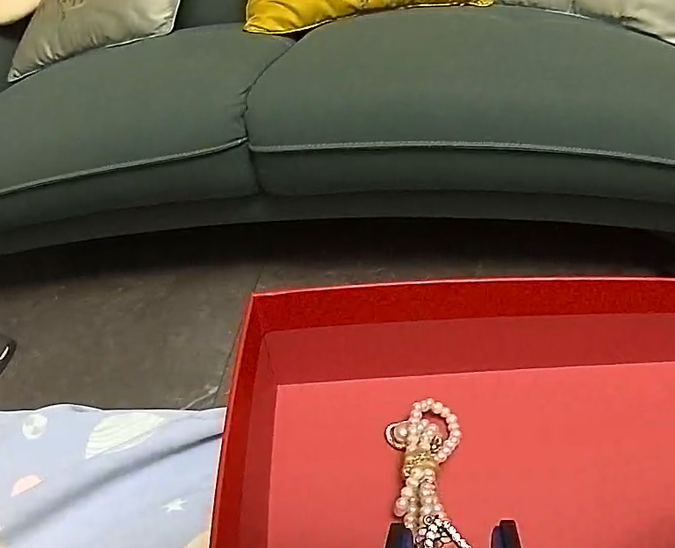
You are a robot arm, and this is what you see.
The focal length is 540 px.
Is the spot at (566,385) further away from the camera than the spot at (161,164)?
no
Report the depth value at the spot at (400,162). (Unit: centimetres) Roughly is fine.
65 centimetres
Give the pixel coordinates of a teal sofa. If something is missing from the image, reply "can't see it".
(506,109)
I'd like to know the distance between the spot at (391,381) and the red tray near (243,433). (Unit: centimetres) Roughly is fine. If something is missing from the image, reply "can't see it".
8 centimetres
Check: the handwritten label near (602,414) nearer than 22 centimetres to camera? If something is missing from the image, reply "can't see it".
can't see it
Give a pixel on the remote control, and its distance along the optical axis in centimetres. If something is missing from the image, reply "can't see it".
can't see it
